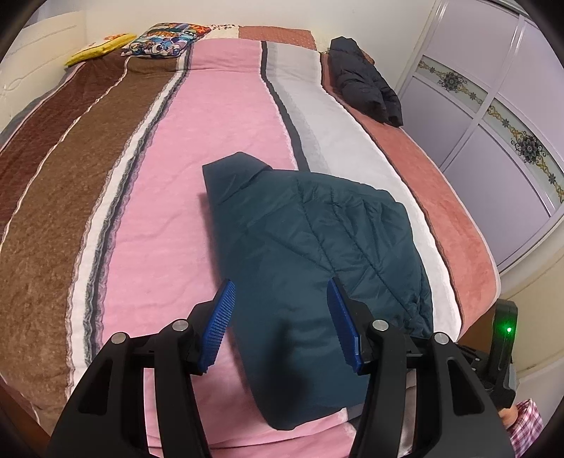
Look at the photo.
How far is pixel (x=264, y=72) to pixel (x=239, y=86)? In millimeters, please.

~316 mm

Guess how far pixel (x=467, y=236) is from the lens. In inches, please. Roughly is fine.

~20 in

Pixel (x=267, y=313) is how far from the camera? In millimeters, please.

~176 mm

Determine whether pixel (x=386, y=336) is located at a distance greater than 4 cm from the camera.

Yes

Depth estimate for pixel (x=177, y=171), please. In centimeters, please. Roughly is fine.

~37 cm

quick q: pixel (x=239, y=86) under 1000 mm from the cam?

Yes

